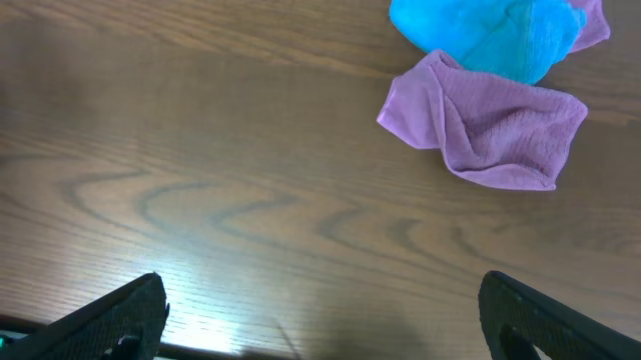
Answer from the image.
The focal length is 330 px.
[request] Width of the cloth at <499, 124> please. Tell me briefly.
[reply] Around 0.126 metres across.
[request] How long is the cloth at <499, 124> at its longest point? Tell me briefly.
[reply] Best guess, 0.240 metres.
